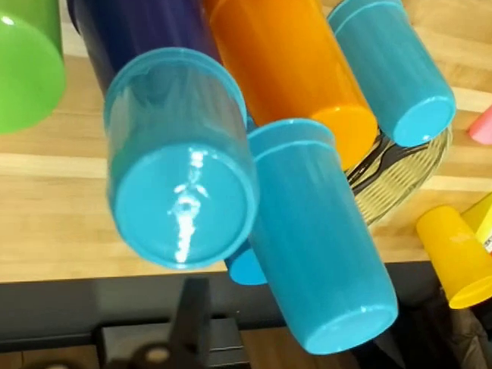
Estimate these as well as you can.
> What would you say the width of the blue cup near [326, 273] is? In centimeters, please.
About 6.0cm
> Please, the length of the blue cup near [326, 273]? In centimeters, please.
About 12.7cm
> Give me the range from the camera to the blue cup near [326, 273]. In centimeters, please.
About 27.6cm
